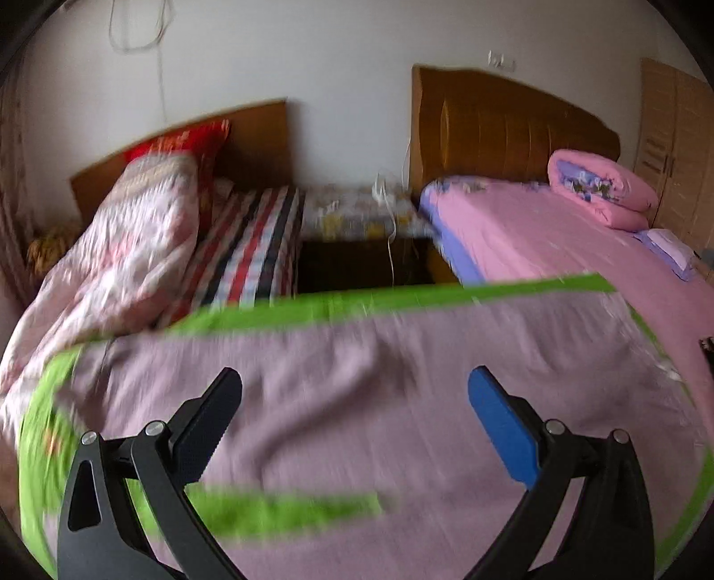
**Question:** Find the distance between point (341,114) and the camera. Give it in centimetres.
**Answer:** Its depth is about 114.8 centimetres.

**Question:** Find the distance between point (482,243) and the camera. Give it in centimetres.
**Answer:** Its depth is about 84.1 centimetres.

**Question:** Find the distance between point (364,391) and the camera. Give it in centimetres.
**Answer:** Its depth is about 25.0 centimetres.

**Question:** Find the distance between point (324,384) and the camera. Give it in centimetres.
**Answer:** Its depth is about 25.3 centimetres.

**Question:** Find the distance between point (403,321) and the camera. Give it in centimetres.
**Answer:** Its depth is about 33.2 centimetres.

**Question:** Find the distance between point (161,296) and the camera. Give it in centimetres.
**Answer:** Its depth is about 61.1 centimetres.

